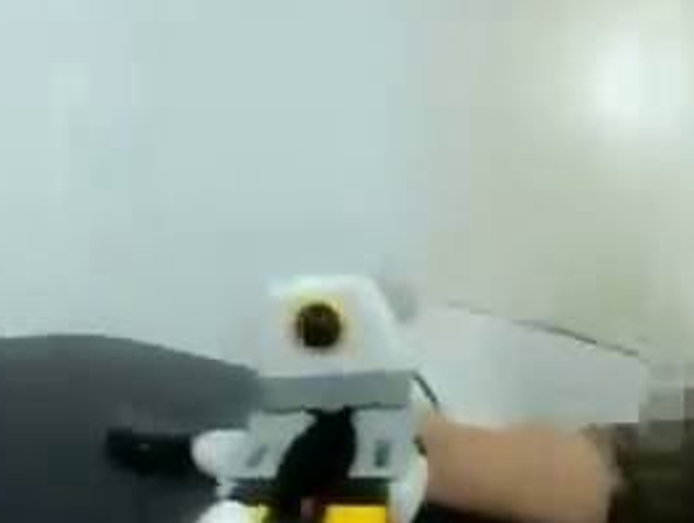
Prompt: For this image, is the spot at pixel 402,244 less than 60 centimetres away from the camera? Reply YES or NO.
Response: NO

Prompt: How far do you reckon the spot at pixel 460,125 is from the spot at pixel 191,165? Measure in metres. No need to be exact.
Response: 0.42 metres

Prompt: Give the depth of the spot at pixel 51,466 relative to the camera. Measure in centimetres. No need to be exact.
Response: 28 centimetres

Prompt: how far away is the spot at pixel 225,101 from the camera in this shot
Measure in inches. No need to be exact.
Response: 34 inches

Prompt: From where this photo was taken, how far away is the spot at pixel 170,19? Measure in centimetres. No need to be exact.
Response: 90 centimetres

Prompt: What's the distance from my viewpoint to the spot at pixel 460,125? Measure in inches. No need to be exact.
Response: 31 inches

